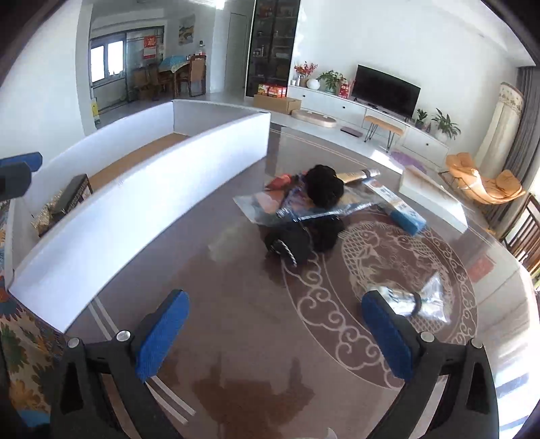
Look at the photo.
lens-to-point (196, 381) distance ... 13.5 cm.
viewer distance to point (262, 157) ... 41.2 cm.
lens-to-point (252, 192) distance ... 32.3 cm.
point (417, 108) observed depth ... 187.0 cm.
straight-line distance point (252, 192) to point (131, 177) ... 18.8 cm.
